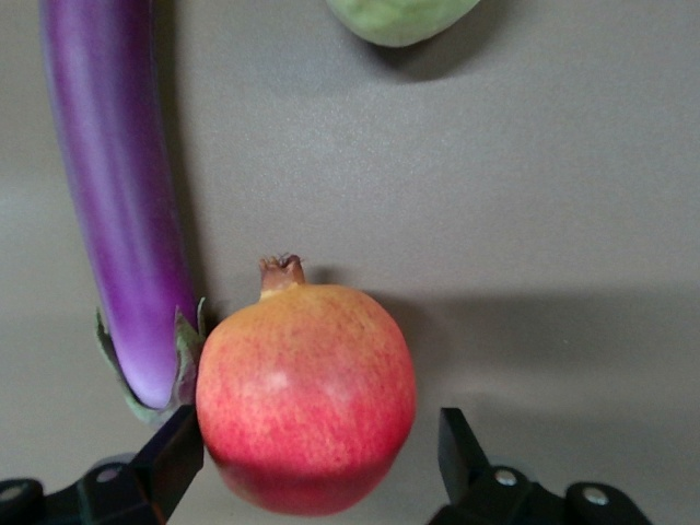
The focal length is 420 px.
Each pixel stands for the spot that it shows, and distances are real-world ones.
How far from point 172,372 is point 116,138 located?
97 mm

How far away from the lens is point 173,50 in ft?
0.62

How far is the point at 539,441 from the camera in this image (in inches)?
6.77

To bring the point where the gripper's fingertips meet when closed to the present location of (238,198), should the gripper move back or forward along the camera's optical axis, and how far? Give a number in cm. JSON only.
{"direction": "forward", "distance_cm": 2.6}

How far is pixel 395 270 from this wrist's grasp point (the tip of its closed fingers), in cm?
6.6

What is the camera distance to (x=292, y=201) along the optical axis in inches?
7.28

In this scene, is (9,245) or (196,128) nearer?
(196,128)

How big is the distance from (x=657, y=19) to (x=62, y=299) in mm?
287

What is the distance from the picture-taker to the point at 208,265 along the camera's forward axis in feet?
0.64

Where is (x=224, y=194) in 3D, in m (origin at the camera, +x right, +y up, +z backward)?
(-0.058, 0.032, -0.191)

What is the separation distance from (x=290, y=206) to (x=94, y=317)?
0.12 metres

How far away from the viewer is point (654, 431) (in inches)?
6.44

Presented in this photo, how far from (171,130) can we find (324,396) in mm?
144

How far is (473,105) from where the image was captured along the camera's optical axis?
16.8cm

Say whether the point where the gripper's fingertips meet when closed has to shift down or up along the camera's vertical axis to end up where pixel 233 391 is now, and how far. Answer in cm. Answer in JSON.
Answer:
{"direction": "up", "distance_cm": 2.3}

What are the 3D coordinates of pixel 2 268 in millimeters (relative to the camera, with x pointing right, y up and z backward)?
(-183, -2, -219)

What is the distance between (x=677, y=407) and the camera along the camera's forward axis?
0.16 m

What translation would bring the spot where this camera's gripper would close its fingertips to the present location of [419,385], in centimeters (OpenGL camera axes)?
(3.9, 0.8, -1.6)

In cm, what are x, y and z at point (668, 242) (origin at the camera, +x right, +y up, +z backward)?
(11.9, 0.8, -15.8)

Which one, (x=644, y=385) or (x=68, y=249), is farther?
(x=68, y=249)

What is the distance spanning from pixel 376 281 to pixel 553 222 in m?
0.07

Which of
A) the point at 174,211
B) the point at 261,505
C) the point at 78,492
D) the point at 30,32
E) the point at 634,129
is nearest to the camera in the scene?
the point at 78,492

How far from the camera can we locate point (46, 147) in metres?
0.21

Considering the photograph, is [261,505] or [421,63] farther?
[421,63]

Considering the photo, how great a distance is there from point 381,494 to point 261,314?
0.11 m

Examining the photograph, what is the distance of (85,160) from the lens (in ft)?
0.54

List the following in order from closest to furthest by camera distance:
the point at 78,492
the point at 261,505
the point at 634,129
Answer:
the point at 78,492 < the point at 261,505 < the point at 634,129
